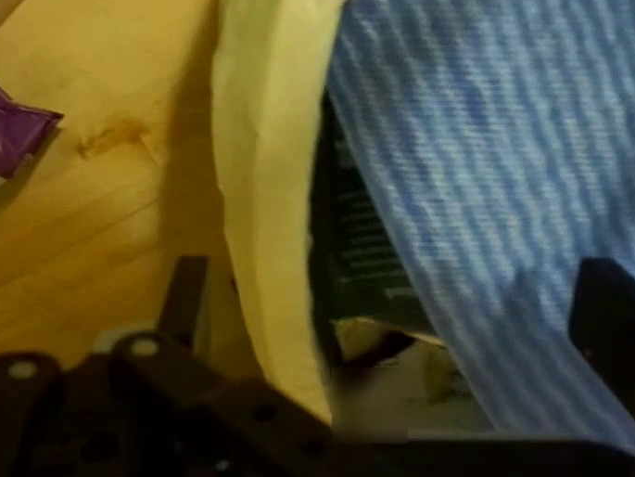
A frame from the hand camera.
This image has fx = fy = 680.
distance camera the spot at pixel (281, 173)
Approximately 178 millimetres.

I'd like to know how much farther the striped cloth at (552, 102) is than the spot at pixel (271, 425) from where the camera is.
My estimate is 95 millimetres.

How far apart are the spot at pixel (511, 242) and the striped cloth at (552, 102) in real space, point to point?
Estimated: 39 millimetres.

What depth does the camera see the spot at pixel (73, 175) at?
Approximately 375 millimetres.

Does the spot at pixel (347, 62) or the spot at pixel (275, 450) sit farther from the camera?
The spot at pixel (347, 62) lies farther out.

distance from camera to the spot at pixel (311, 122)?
171 millimetres or so.

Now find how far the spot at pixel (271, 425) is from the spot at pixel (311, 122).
I'd say 97 millimetres.

